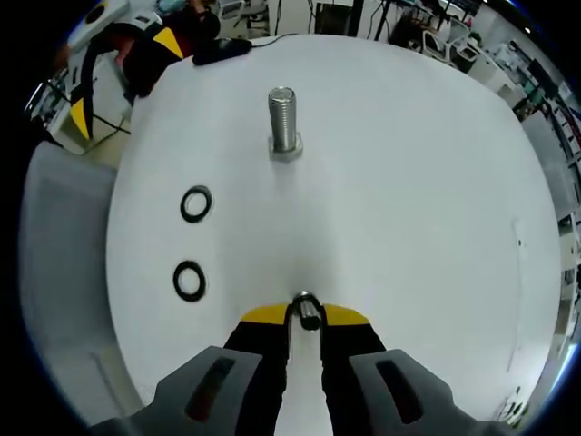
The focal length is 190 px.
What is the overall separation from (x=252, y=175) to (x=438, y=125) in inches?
10.03

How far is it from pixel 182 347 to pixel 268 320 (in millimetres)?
117

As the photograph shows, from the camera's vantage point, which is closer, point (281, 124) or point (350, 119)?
point (281, 124)

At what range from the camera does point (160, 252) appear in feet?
0.474

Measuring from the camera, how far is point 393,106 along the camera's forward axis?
0.194m

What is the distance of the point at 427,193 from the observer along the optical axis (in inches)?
6.32

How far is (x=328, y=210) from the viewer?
0.509 ft

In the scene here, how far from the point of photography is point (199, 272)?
0.462 ft

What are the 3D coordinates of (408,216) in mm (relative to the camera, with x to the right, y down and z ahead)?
(100, -5, 154)

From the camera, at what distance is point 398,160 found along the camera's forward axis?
0.558ft

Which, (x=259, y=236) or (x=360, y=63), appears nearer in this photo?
(x=259, y=236)

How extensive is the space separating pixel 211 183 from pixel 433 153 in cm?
24.3

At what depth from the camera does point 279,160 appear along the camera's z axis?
0.167 meters

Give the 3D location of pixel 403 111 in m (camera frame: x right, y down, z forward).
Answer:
(0.138, -0.144, 0.193)

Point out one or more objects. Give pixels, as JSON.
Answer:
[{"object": "small bolt", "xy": [308, 310]}]

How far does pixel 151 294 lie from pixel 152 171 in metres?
0.133

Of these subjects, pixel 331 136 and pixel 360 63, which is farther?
pixel 360 63

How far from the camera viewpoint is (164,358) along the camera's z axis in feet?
0.383
